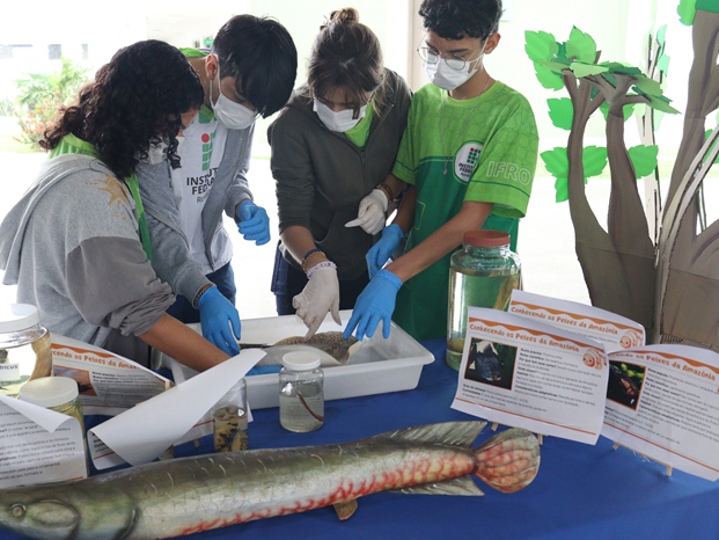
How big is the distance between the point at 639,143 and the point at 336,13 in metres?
0.84

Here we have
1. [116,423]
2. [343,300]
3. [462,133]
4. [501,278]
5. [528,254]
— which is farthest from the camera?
[528,254]

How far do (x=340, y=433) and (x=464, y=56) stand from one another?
99 centimetres

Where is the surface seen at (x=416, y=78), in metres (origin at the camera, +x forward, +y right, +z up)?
(8.15, 0.66, 2.24)

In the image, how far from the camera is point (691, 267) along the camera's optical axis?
58.3 inches

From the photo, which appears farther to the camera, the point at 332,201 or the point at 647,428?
the point at 332,201

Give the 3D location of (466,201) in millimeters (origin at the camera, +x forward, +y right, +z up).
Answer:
(1730, 264, 171)

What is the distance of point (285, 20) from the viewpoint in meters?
10.9

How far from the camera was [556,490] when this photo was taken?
3.54 ft

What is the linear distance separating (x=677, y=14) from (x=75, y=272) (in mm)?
1339

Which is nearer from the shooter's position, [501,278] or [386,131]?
[501,278]

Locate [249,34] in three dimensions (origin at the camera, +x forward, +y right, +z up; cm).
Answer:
(153, -24, 52)

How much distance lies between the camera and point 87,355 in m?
1.15

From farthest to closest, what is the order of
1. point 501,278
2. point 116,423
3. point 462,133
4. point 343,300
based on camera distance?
point 343,300, point 462,133, point 501,278, point 116,423

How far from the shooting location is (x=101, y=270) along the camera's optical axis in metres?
1.23

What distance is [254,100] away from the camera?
1.58m

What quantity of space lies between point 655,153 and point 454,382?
2.31 ft

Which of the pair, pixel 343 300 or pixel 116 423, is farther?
pixel 343 300

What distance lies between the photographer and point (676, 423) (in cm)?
109

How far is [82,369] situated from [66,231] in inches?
10.0

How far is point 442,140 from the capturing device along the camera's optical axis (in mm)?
1810

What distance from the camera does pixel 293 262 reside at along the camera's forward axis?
2127mm

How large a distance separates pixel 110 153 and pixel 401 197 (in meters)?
0.95
